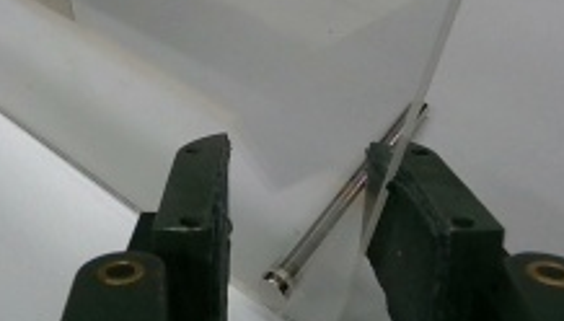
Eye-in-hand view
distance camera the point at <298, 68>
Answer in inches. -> Depth: 6.7 in.
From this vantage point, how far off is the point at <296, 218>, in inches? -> The depth is 5.7 in.
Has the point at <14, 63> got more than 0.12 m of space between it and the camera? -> yep
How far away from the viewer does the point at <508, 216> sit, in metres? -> It's about 0.143 m away.
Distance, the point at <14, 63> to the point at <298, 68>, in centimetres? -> It comes to 9.3 cm.
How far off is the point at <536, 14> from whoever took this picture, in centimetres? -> 17.5 cm from the camera.
